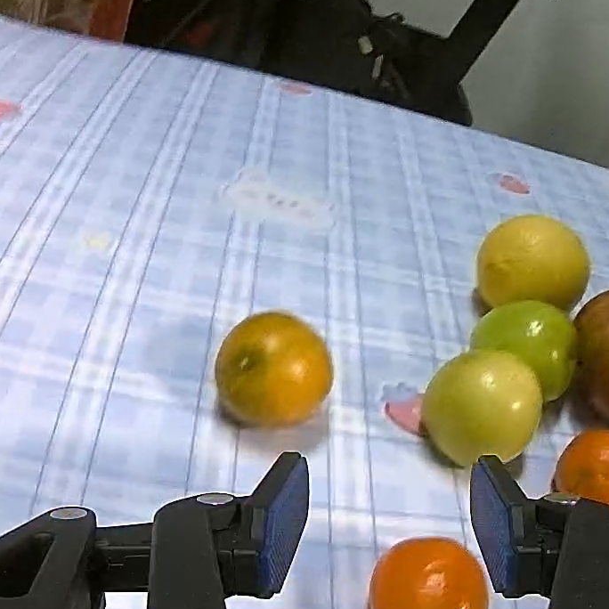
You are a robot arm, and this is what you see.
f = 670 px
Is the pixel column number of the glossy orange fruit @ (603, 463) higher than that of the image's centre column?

Yes.

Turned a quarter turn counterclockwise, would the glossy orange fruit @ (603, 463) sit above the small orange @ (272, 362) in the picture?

Yes.

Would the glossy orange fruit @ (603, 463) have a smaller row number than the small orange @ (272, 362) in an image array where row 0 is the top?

No.

